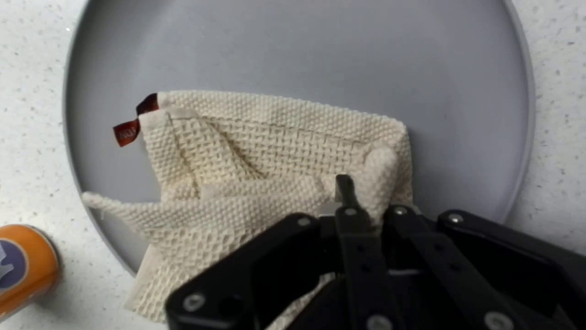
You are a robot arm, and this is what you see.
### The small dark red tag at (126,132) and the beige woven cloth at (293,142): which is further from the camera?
small dark red tag

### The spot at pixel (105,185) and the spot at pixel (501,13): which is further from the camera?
spot at pixel (105,185)

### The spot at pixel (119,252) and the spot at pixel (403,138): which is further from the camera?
spot at pixel (119,252)

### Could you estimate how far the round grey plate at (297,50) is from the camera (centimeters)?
19.4

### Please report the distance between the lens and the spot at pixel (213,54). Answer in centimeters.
20.0

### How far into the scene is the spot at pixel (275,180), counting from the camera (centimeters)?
17.7

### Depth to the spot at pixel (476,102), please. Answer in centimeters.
18.5

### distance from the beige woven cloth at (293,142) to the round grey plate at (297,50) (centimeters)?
5.6

